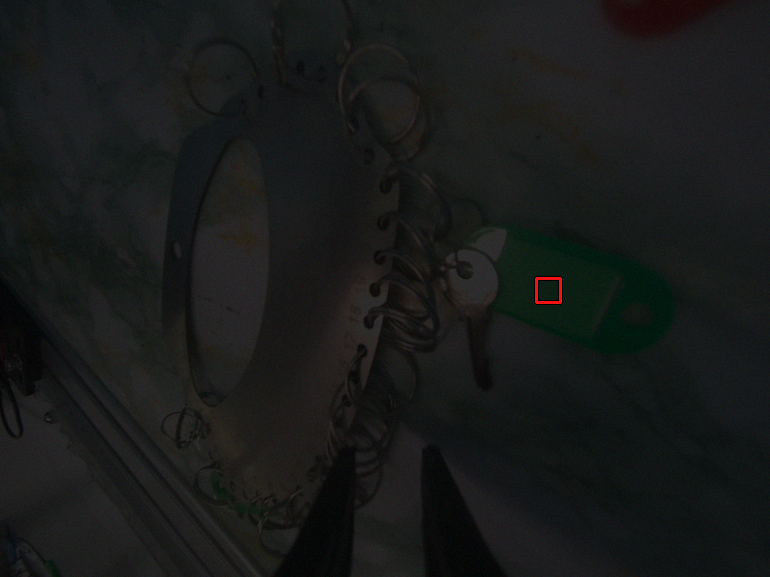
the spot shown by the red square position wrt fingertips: right 0.04 meters / up 0.05 meters / forward 0.01 meters
